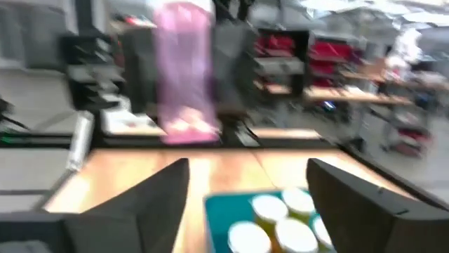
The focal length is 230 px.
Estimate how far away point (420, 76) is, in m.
2.989
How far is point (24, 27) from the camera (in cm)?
391.2
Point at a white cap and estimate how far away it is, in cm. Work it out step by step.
Pixel: (248, 241)
Opposite edges: (229, 237), (268, 237)
Apparent size = 268 - 229 = 39 px
Physical size: about 4.5 cm
Depth = focal length * physical size / apparent size = 230 * 4.5 / 39 = 26.5 cm
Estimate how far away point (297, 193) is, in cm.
34.8
